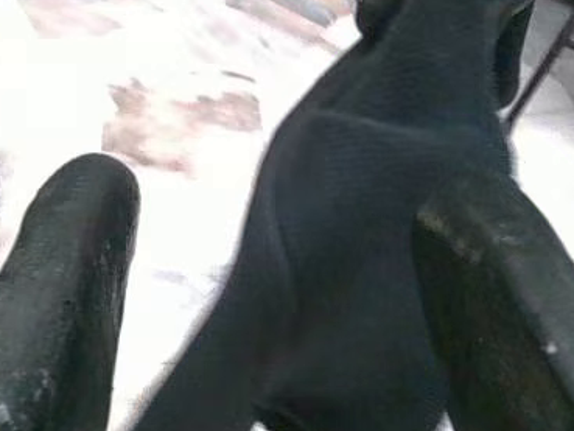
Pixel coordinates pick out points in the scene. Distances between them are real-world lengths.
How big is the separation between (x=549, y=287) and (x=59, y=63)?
1.26 meters

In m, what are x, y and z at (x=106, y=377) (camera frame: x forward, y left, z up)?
(0.076, 0.022, -0.020)

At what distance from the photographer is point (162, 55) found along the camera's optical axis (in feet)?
4.03

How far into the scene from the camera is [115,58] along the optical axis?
1211 millimetres

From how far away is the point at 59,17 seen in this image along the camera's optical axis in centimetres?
127.7

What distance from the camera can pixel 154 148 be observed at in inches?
42.46

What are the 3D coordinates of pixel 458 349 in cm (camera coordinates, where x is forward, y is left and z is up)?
(8.6, -2.3, -1.8)

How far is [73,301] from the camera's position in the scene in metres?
0.06

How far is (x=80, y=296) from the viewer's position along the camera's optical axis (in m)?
0.07

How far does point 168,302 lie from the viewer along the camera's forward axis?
913 millimetres

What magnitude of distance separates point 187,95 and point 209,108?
0.175 feet

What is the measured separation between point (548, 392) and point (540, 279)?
0.01 meters

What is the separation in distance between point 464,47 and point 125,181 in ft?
0.32

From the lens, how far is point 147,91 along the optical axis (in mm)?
1162

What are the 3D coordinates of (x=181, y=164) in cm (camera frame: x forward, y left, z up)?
(106.3, 18.1, 8.7)

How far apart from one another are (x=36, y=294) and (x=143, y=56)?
1.23 m

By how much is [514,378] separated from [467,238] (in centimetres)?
1.9

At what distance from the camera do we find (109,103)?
3.721 ft
